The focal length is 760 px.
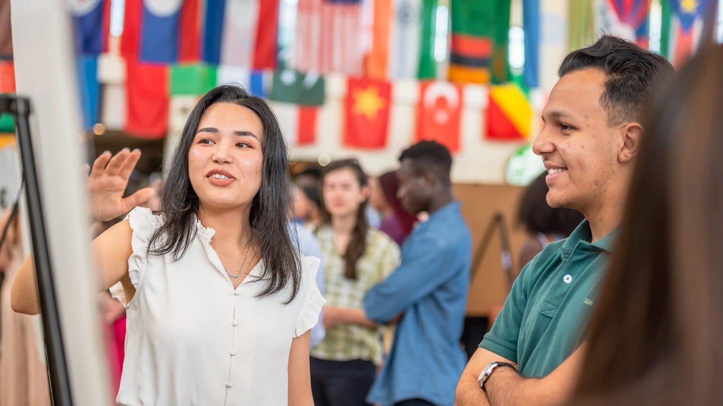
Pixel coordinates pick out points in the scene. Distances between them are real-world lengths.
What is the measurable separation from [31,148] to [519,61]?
9.85 m

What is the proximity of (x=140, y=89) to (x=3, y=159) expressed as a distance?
7.78 m

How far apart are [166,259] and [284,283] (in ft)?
0.99

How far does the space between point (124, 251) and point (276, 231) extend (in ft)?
1.40

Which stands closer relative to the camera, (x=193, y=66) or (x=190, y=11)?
(x=190, y=11)

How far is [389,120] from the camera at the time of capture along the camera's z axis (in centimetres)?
1116

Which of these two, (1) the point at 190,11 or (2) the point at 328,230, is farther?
(1) the point at 190,11

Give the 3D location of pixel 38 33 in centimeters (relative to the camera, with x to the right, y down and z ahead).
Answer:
(-40, -21, 93)

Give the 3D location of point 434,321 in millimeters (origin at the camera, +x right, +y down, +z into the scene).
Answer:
(329, 534, 3404)

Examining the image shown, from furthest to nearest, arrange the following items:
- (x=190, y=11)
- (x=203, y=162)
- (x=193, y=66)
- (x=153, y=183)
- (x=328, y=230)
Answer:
(x=193, y=66), (x=190, y=11), (x=153, y=183), (x=328, y=230), (x=203, y=162)

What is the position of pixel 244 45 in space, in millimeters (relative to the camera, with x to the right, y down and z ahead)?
(-1278, -1729, 8289)

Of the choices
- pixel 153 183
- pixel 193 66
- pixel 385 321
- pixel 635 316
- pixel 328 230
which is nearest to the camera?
pixel 635 316

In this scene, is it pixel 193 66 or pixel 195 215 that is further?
pixel 193 66

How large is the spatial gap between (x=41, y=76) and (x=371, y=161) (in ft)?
33.6

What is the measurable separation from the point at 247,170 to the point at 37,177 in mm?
900

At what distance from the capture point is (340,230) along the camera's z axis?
4.09 m

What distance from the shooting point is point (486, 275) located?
202 inches

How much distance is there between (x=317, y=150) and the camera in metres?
11.2

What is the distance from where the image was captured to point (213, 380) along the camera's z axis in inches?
69.4

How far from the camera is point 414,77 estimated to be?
9.35 m

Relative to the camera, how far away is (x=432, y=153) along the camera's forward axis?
12.0 ft

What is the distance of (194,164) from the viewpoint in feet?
6.30

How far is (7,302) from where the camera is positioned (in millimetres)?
3506
